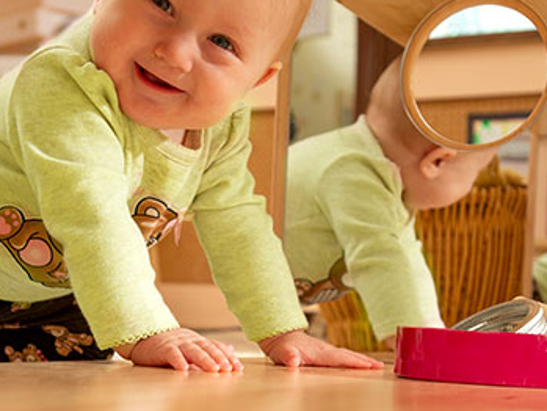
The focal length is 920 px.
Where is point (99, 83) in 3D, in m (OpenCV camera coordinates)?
(-0.13, -0.09, 0.69)

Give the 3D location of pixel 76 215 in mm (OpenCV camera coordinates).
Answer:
(-134, 7, 628)

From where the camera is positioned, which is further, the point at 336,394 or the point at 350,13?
the point at 350,13

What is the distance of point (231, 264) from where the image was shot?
2.58 ft

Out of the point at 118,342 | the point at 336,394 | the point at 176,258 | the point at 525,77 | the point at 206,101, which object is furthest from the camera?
the point at 176,258

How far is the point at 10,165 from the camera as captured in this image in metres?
0.76

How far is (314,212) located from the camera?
3.12 ft

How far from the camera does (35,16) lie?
6.43 ft

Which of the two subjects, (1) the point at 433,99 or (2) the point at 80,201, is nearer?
(2) the point at 80,201

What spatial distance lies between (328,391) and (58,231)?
0.81 feet

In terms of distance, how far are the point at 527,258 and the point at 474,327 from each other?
19 cm

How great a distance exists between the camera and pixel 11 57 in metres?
2.02

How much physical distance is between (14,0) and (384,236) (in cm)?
139

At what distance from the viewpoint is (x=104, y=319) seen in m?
0.61

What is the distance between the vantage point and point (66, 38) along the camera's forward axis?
780 millimetres

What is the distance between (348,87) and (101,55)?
33cm

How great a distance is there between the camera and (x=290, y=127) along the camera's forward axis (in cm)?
98

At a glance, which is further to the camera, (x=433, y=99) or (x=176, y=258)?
(x=176, y=258)

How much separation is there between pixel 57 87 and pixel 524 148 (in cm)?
46

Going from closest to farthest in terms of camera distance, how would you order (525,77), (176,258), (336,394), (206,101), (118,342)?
(336,394), (118,342), (206,101), (525,77), (176,258)

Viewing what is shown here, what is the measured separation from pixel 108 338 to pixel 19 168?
22cm

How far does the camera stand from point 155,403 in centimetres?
39

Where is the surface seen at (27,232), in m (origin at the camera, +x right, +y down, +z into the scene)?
(-0.20, 0.02, 0.76)
